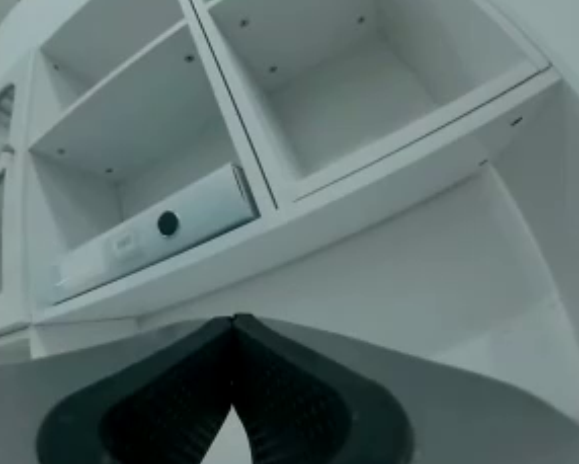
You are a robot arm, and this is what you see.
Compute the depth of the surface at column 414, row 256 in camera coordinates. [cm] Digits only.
45.8
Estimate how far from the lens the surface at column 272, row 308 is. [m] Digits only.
0.507
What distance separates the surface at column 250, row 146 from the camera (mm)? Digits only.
287
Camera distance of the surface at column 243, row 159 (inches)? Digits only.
11.3
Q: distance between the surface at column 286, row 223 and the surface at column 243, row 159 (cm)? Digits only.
7.6
